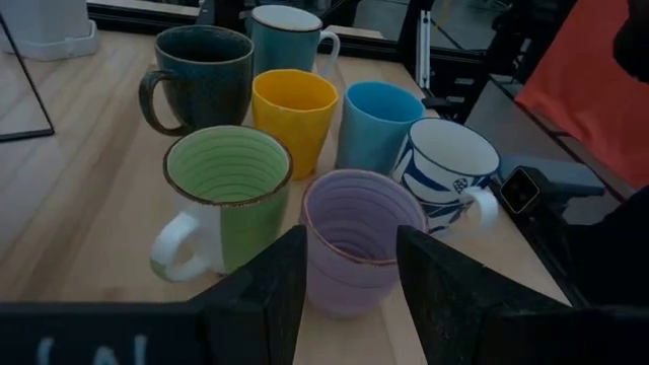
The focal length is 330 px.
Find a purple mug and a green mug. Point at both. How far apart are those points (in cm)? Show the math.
Purple mug: pixel (357, 204), depth ≈ 26.3 cm
Green mug: pixel (228, 163), depth ≈ 26.5 cm
Offset across the image ≈ 10.9 cm
Depth offset = 26.5 - 26.3 = 0.2 cm
Total distance = sqrt(offset across the image^2 + depth offset^2) = sqrt(10.9^2 + 0.2^2) = 10.9 cm
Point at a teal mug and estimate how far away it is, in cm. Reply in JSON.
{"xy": [289, 34], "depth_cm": 42.1}
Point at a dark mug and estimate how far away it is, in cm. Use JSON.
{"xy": [204, 52], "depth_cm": 37.7}
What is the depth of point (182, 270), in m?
0.225
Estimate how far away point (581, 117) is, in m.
2.571
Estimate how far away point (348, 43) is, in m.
0.687
